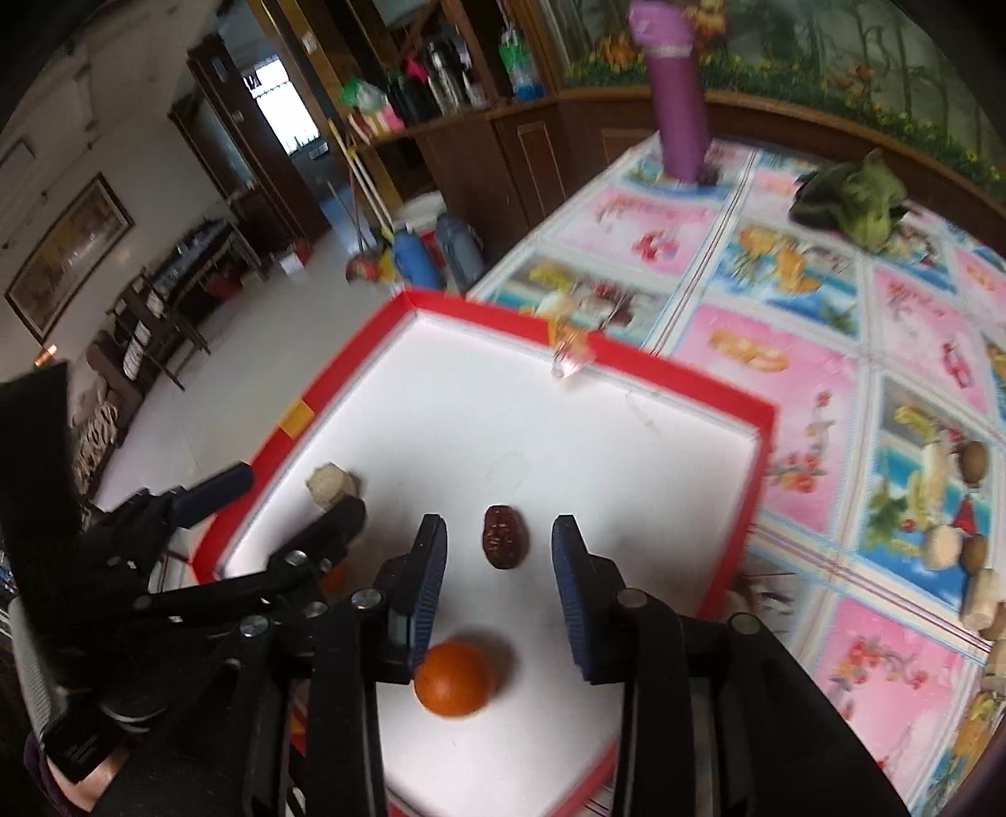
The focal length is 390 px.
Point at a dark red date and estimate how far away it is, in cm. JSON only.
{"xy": [505, 538], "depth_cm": 15.9}
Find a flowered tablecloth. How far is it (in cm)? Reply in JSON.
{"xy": [818, 403], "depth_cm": 16.2}
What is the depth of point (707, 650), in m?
0.06
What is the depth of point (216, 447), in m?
1.61
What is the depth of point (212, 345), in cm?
245.3
